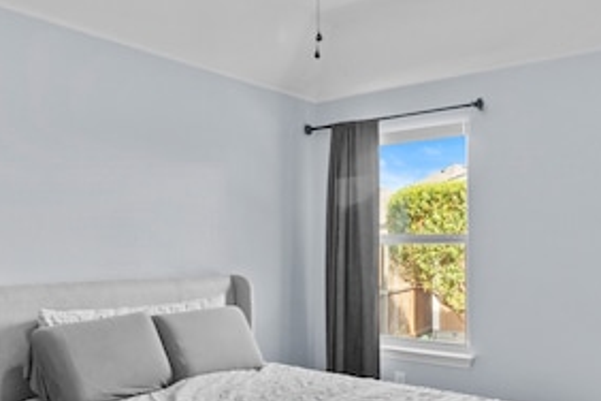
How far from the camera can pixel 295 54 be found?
450cm

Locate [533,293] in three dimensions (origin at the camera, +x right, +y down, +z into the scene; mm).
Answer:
(1406, 573, 4021)

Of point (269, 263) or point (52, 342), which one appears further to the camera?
point (269, 263)

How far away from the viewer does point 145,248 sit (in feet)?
12.3

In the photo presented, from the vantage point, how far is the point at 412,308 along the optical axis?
4.71m

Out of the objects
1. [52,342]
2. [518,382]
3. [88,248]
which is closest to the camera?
[52,342]

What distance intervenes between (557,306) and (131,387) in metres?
2.54

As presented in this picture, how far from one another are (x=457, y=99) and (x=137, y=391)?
2.78 m

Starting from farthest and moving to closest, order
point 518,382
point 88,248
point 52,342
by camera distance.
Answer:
point 518,382
point 88,248
point 52,342

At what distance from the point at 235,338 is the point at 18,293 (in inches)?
46.5

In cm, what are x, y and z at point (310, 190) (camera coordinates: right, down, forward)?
(6, -6, 501)

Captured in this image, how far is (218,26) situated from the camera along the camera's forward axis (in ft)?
12.8

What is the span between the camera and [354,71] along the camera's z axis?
183 inches

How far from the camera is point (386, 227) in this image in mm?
4803

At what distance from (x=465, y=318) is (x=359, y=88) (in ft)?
5.86

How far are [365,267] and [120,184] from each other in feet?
6.12

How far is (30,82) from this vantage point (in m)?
3.19

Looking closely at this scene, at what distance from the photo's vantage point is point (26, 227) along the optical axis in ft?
10.2

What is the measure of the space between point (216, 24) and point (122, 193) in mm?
1151

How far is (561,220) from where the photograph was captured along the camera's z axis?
13.0ft

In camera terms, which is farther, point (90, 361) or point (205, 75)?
point (205, 75)

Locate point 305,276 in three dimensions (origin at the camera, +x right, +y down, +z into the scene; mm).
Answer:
(29, 586, 4934)

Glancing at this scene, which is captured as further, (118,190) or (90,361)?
(118,190)
